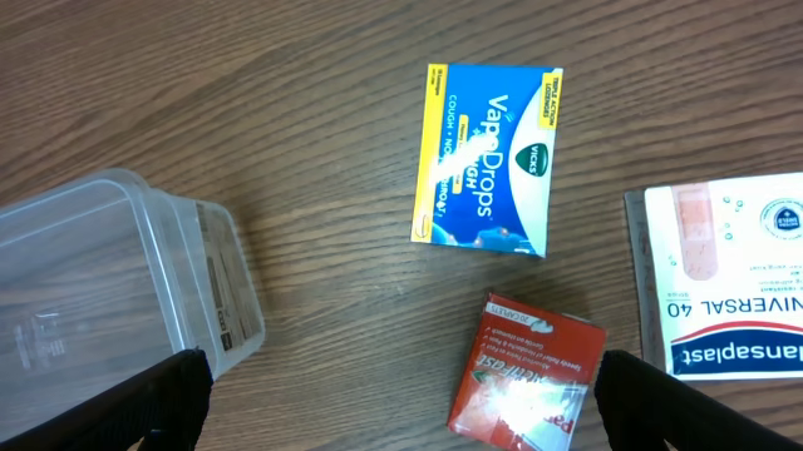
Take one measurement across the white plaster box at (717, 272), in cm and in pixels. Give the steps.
Physical size ≈ 10.6 cm
Edge pixels: (713, 180), (722, 379)
Apparent size = sqrt((722 - 713)^2 + (379 - 180)^2) = 199 px
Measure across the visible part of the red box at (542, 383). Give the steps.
Physical size ≈ 6.7 cm
Edge pixels: (469, 360), (583, 397)
Apparent size = sqrt((583 - 469)^2 + (397 - 360)^2) = 120 px
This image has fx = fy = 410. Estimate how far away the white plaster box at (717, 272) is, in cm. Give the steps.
Distance = focal length * physical size / apparent size = 410 * 10.6 / 199 = 21.8 cm
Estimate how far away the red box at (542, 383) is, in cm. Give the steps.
Distance = focal length * physical size / apparent size = 410 * 6.7 / 120 = 22.9 cm
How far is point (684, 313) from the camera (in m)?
0.218
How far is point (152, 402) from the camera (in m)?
0.075
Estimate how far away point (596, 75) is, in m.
0.260
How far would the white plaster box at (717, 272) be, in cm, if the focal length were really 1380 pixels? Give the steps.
Distance = focal length * physical size / apparent size = 1380 * 10.6 / 199 = 73.5 cm
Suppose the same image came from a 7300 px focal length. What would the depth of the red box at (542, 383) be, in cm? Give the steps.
Distance = focal length * physical size / apparent size = 7300 * 6.7 / 120 = 407.6 cm
